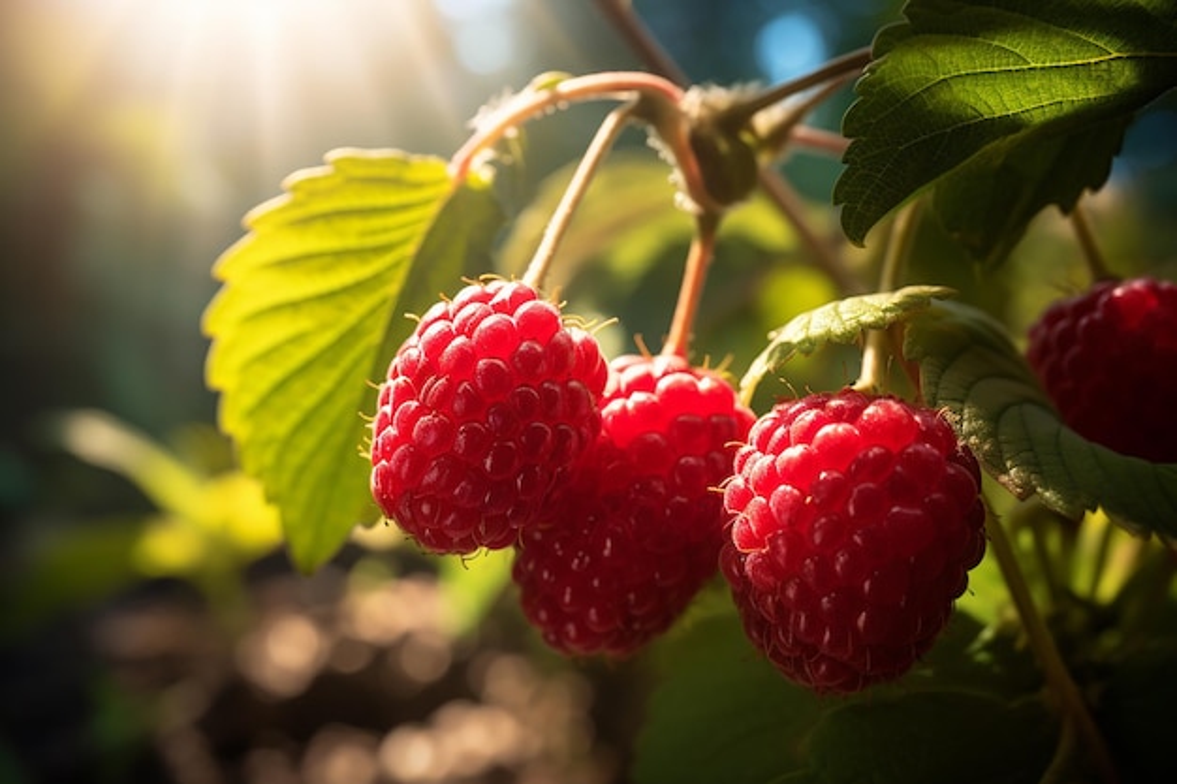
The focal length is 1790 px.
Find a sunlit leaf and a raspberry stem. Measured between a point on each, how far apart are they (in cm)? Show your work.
Sunlit leaf: at (329, 324), depth ≈ 16.4 cm
Raspberry stem: at (557, 100), depth ≈ 15.5 cm
Gap across the image ≈ 2.8 cm
Depth gap = 16.4 − 15.5 = 0.9 cm
Distance = √(gap across the image² + depth gap²) = √(2.8² + 0.9²) = 2.9 cm
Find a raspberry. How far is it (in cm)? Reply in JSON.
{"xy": [848, 536], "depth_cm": 12.5}
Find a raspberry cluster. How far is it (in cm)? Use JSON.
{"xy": [655, 501], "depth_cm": 14.0}
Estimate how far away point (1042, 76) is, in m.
0.133
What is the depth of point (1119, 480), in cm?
12.7
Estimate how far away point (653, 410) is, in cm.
14.1
